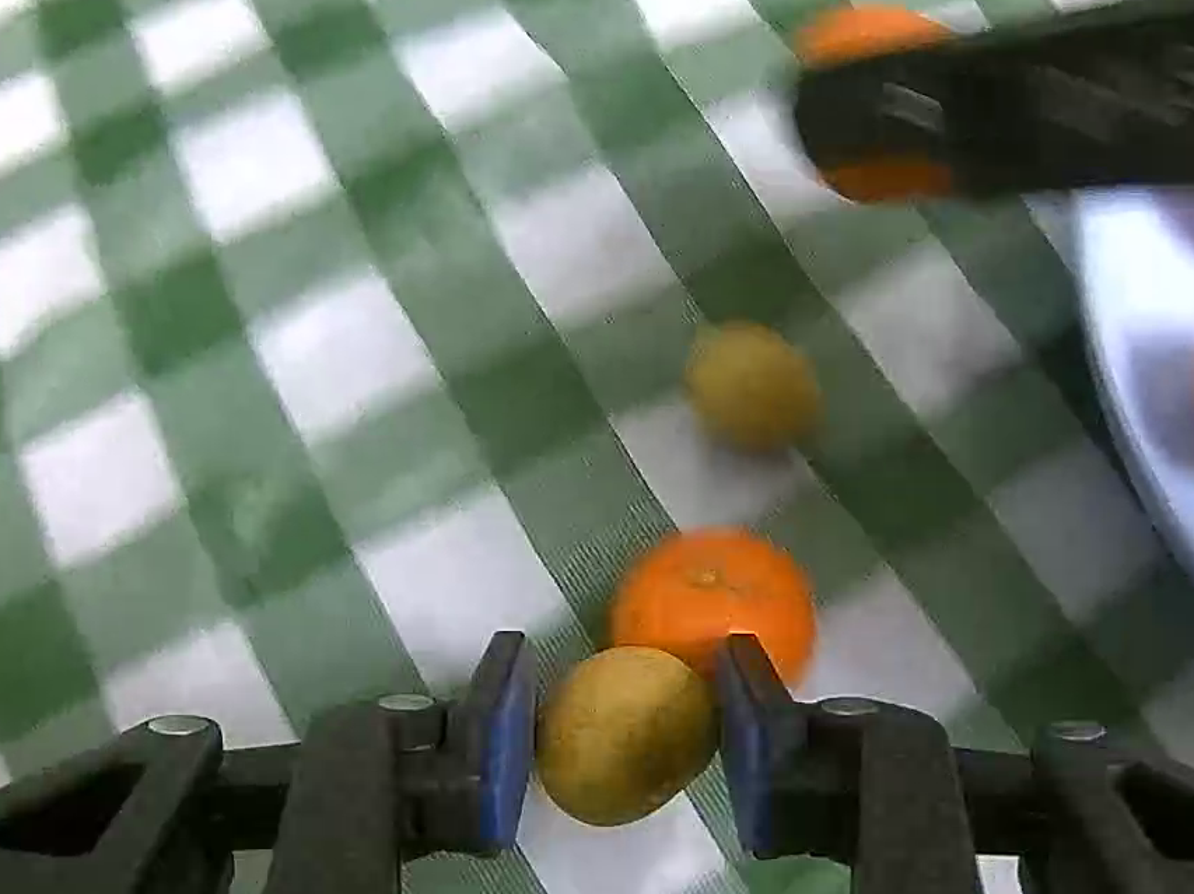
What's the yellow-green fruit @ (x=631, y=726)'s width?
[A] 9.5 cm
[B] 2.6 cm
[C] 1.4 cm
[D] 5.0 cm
[B] 2.6 cm
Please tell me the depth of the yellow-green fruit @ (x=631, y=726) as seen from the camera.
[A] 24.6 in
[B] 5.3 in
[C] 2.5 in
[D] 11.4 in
[B] 5.3 in
